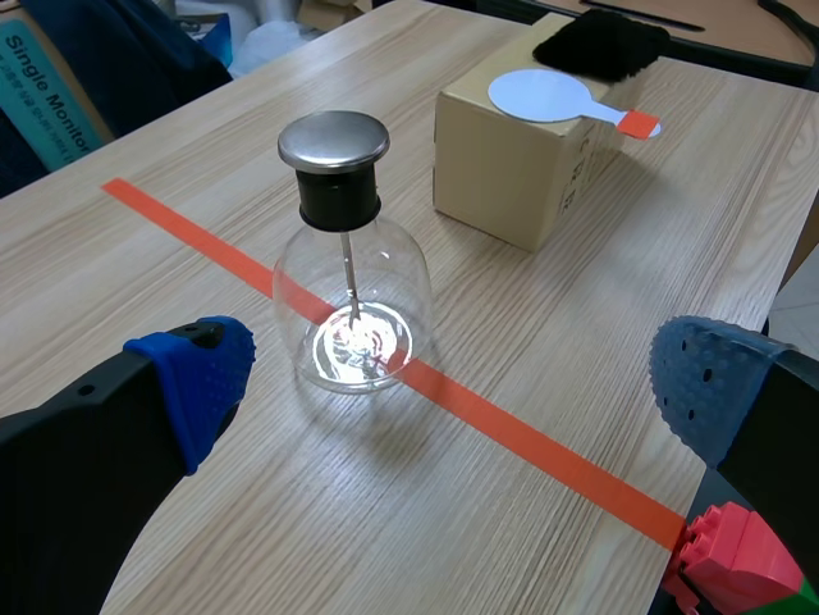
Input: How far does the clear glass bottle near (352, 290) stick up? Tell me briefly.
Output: I'd say 15.4 cm.
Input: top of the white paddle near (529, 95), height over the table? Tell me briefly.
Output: Its top is 10.8 cm up.
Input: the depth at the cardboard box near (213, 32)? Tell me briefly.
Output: Around 201.9 cm.
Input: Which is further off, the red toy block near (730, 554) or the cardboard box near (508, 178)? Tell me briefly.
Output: The cardboard box is further away.
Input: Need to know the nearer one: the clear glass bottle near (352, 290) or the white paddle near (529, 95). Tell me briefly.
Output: The clear glass bottle is closer.
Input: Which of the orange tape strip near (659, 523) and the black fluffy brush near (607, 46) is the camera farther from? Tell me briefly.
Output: The black fluffy brush.
